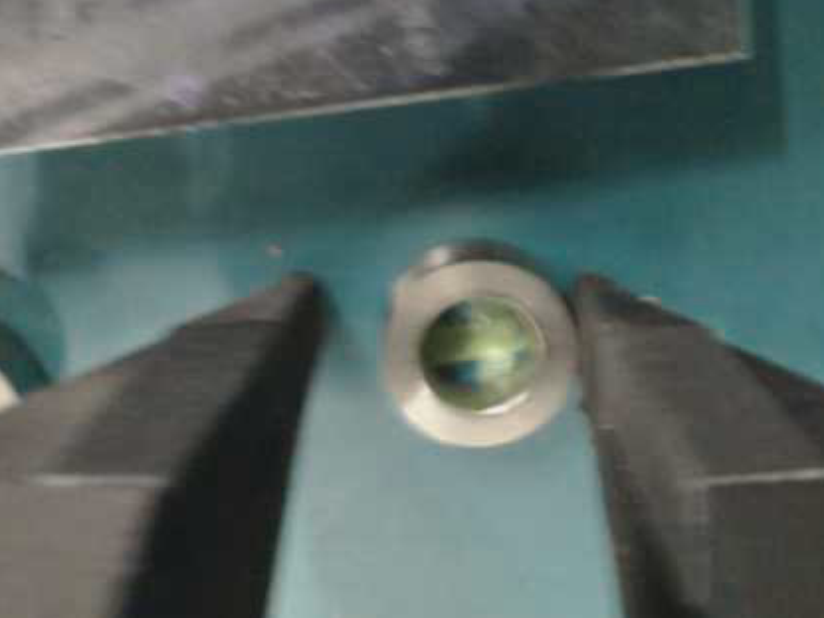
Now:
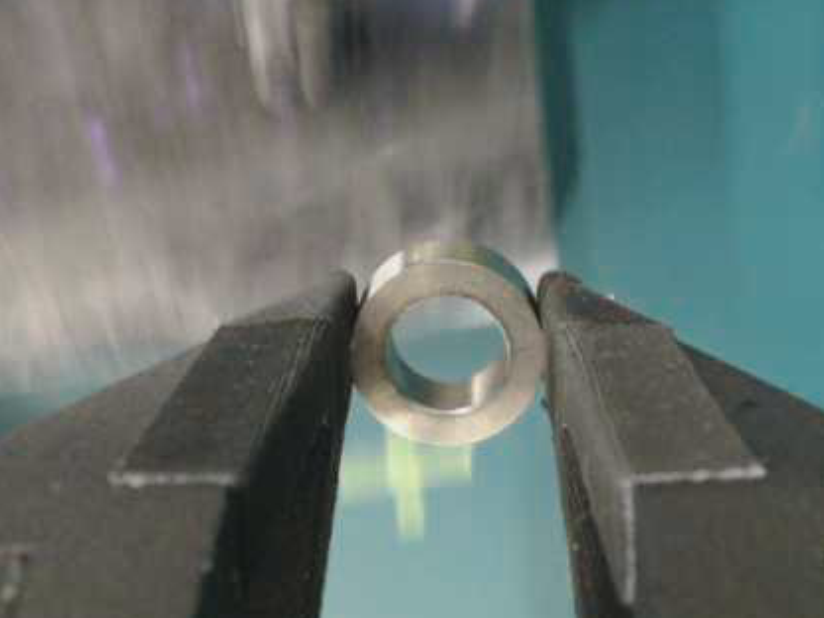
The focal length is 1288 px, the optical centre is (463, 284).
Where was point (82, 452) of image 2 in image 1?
on the gripper
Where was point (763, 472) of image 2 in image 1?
on the gripper
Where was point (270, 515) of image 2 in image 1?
on the gripper
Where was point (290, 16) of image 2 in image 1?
out of view
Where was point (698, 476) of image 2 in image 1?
on the gripper
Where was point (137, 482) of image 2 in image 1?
on the gripper
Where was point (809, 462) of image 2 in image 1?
on the gripper
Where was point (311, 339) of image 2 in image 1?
on the gripper
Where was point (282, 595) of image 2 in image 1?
on the gripper
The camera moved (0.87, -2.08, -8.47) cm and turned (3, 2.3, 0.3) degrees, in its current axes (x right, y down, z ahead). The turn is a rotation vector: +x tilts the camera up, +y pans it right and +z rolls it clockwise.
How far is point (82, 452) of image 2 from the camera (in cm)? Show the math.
Same point in image 1: it moves with the camera, so can't triangulate
Estimated depth ≈ 9.5 cm
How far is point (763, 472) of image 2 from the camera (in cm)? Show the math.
Same point in image 1: it moves with the camera, so can't triangulate
Estimated depth ≈ 9.1 cm
